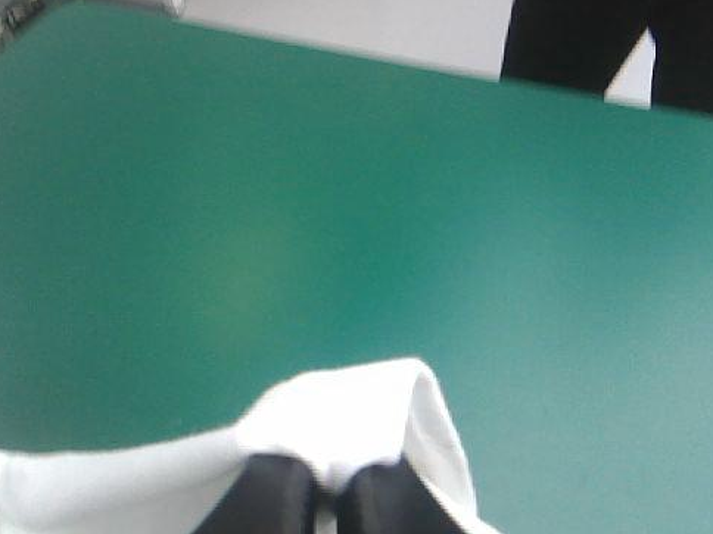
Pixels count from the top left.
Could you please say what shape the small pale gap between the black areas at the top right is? Roughly triangular
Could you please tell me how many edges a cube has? Twelve edges
Depth estimate for the T-shirt at 338,427, please. (in inches) 4.3
which is nearer, the spot at 307,427 or the spot at 251,140 spot at 307,427
How far off is the spot at 405,84 from whoever took this picture? (in inches) 30.4
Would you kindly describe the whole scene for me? A white piece of fabric lies on a smooth green surface, with the dark tips of a gripper over it at the bottom of the view. Part of the fabric is raised into a fold. Beyond the edge of the green surface there is a pale area, with black shapes at the top right and a bit of something metallic-looking at the top left.
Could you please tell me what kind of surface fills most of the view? It is a smooth, plain green surface, like a tabletop.
